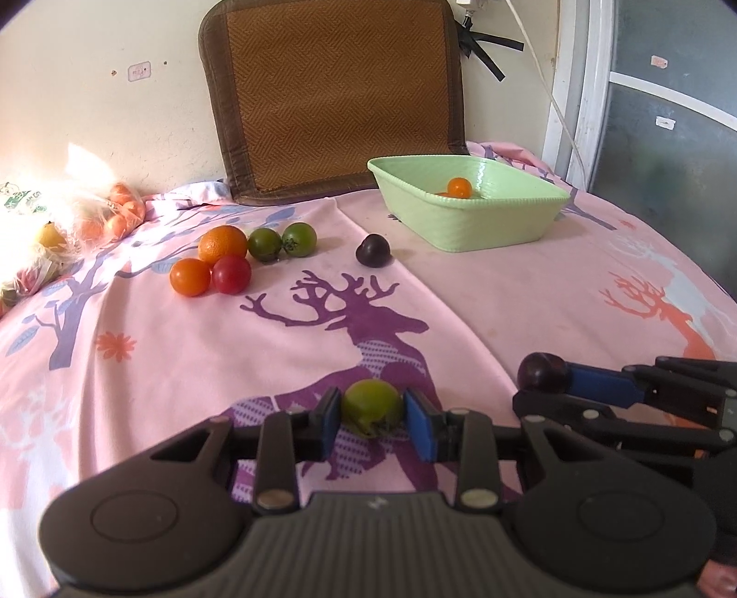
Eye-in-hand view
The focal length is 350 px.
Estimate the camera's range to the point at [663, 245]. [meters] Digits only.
0.349
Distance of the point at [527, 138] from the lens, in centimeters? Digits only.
61.2
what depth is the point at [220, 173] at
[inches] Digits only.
17.6
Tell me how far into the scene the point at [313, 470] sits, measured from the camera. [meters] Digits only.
0.134
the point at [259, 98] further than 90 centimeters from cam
No
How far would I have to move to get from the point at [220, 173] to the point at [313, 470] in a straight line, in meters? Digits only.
0.448
